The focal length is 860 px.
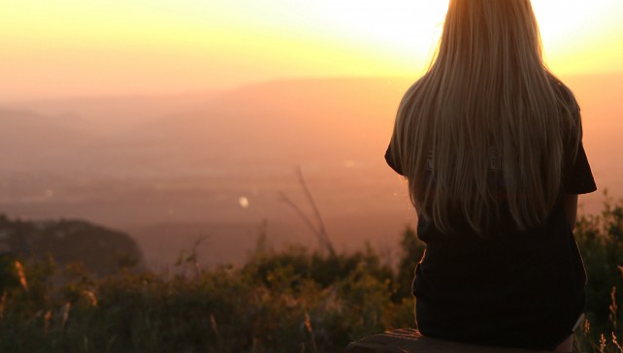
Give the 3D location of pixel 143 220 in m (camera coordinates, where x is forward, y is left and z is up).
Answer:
(58.01, 11.08, -2.92)

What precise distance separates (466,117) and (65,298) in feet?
18.0

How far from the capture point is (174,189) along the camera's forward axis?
229ft

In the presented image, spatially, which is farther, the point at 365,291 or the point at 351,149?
the point at 351,149

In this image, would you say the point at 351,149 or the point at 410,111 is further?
the point at 351,149

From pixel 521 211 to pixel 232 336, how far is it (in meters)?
4.03

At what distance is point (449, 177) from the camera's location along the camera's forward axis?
361 cm

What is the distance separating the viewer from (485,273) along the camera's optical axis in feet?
12.0

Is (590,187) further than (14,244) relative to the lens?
No

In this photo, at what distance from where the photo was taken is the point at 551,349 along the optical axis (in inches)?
147

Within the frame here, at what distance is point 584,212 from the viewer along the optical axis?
7769 millimetres

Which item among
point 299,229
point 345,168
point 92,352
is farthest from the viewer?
point 345,168

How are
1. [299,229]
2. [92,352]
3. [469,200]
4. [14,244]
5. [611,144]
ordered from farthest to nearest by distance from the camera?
1. [611,144]
2. [299,229]
3. [14,244]
4. [92,352]
5. [469,200]

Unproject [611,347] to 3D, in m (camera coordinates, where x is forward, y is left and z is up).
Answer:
(6.01, -2.15, -1.23)

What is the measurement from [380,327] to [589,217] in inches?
88.2

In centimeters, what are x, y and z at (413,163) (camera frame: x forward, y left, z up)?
(377, -45, 6)

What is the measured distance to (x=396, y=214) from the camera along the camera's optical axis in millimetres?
33280

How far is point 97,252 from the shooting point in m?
20.3

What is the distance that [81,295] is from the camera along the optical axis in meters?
7.73

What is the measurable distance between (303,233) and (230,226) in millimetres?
13427

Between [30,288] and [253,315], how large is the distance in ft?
8.85

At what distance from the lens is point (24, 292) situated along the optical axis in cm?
836

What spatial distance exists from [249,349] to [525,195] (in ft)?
13.2
